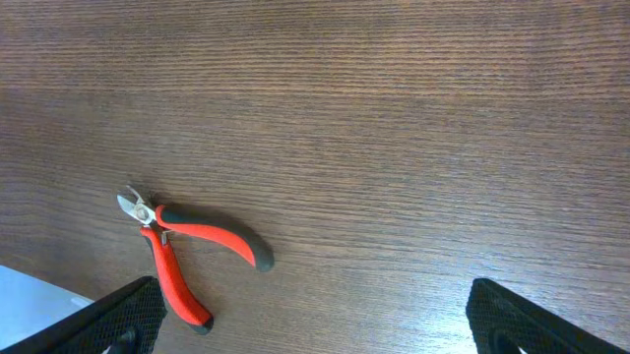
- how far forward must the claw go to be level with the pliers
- ~10.1 centimeters
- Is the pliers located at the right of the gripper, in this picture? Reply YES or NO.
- NO
